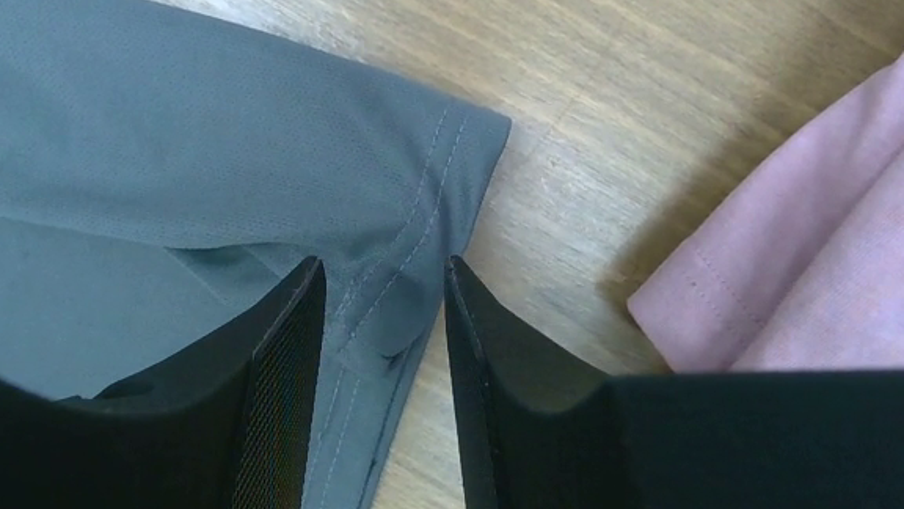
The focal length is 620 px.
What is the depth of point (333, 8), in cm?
19.4
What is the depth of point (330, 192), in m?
0.195
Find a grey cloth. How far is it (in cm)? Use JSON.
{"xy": [121, 162], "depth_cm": 19.6}
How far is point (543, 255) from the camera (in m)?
0.199
